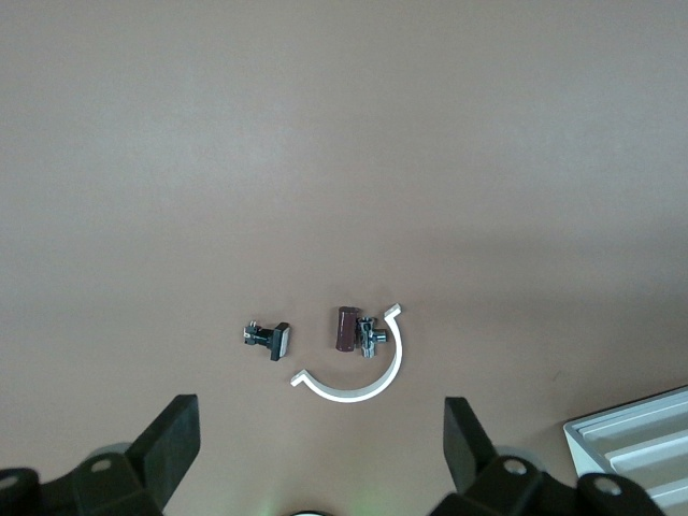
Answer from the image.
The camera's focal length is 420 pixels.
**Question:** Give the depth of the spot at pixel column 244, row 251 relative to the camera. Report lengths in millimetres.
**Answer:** 609

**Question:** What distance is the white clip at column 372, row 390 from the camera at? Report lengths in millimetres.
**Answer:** 627

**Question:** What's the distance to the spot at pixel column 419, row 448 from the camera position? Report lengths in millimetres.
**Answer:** 661

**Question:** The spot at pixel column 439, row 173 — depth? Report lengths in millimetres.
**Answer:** 584

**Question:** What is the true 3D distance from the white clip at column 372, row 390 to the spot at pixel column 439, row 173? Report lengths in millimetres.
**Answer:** 333

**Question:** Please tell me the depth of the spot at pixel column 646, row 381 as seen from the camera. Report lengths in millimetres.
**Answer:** 635

